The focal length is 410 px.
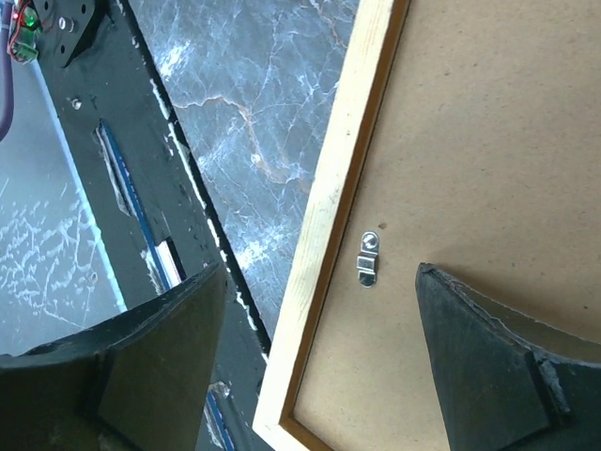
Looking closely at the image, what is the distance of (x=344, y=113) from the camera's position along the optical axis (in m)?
0.154

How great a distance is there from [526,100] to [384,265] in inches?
3.05

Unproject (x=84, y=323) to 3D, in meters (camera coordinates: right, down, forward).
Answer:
(-0.179, 0.082, 0.347)

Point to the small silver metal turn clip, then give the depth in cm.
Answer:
(367, 258), 16.5 cm

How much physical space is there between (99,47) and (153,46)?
63 millimetres

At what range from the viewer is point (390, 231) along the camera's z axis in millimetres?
159

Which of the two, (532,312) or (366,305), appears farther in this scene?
(366,305)

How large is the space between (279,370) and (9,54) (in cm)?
36.6

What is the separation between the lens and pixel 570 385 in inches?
2.12

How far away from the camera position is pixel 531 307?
131mm

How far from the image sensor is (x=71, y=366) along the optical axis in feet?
0.200

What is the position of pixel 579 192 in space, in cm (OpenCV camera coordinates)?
(8.6, -1.0, 11.9)

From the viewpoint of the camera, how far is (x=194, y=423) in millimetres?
116

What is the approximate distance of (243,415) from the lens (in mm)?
239

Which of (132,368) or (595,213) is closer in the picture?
(132,368)

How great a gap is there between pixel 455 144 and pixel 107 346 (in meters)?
0.121

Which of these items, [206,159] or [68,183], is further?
[68,183]

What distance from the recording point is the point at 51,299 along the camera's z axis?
0.381 m
